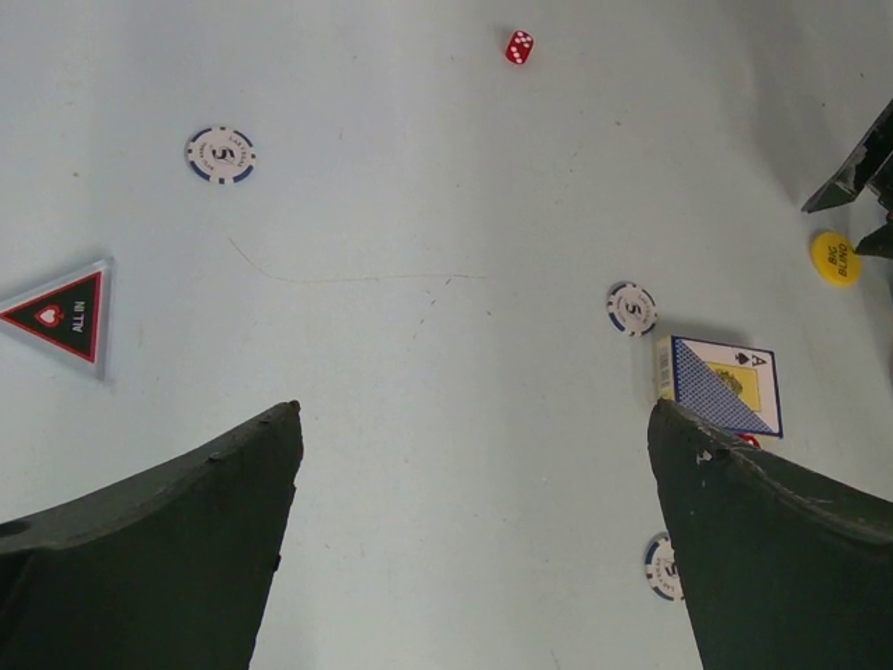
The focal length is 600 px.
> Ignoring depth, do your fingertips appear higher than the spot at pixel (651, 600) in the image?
Yes.
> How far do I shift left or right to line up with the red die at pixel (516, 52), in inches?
The left/right gap between the gripper fingers and the red die at pixel (516, 52) measures 1.3 inches to the right.
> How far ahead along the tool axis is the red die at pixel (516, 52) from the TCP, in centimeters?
For the fingertips to be even with the red die at pixel (516, 52), the arm must advance 39.3 centimeters.
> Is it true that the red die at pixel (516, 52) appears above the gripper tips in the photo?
Yes.
